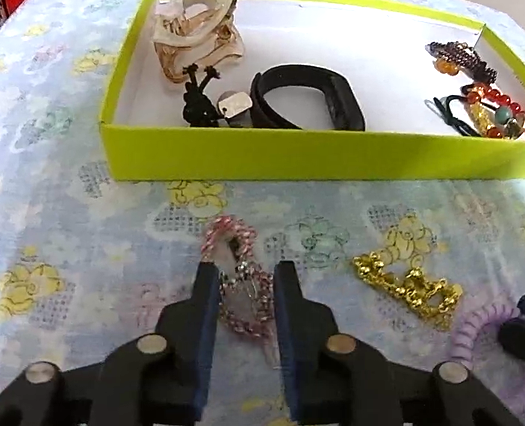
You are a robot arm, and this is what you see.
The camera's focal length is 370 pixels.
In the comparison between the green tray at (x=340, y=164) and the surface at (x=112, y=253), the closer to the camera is the surface at (x=112, y=253).
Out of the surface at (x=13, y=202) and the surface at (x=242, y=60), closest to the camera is the surface at (x=13, y=202).
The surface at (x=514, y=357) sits 12.4 cm from the camera.
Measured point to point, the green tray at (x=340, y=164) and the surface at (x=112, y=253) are 10.3 cm apart.
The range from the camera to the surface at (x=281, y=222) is 15.5 cm.
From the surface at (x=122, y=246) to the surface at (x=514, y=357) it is 17.2 cm.
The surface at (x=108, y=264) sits 13.5 cm from the camera.
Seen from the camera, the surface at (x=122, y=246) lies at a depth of 14.0 cm.
